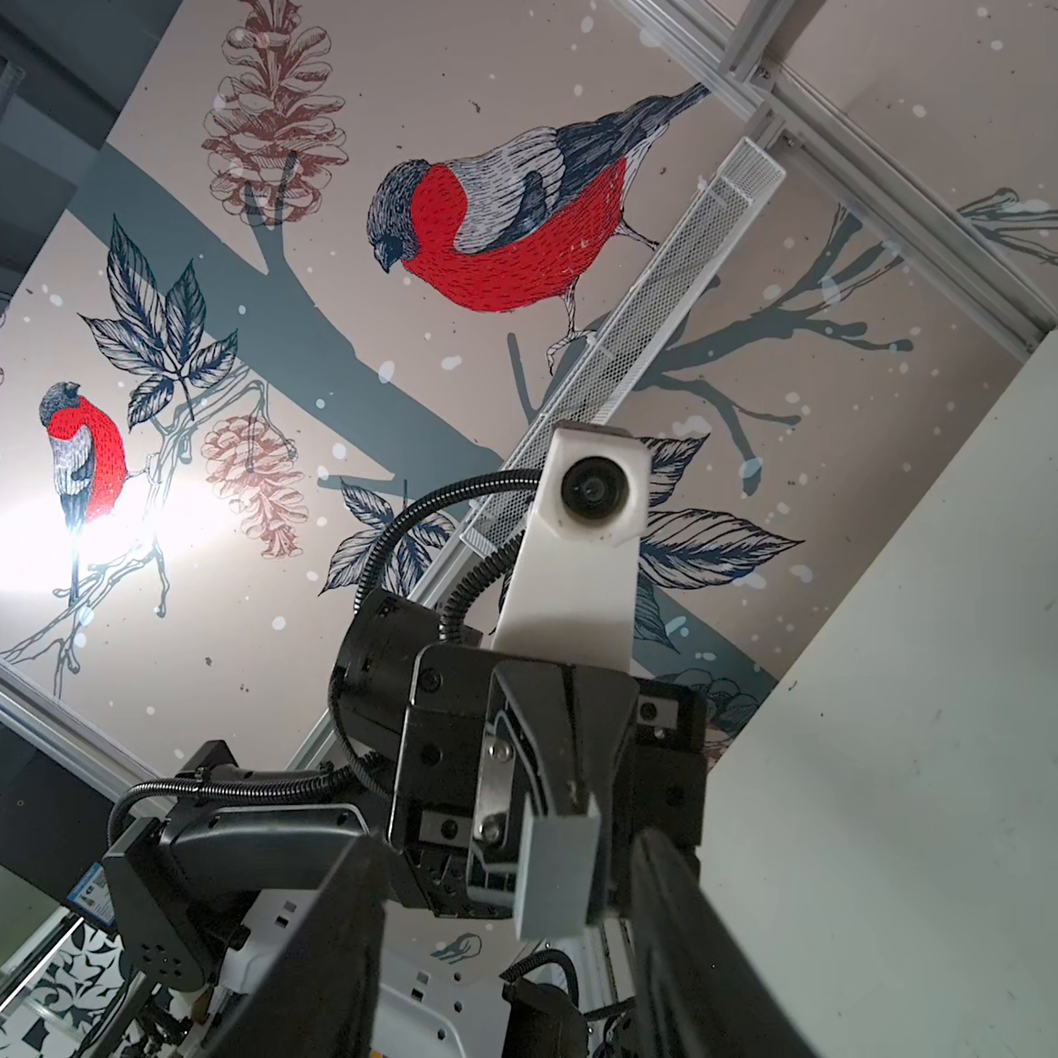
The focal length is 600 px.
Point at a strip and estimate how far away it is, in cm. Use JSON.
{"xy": [555, 870], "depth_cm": 10.8}
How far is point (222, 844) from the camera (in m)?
0.338
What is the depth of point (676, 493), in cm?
69.7
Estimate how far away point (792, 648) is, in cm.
71.2
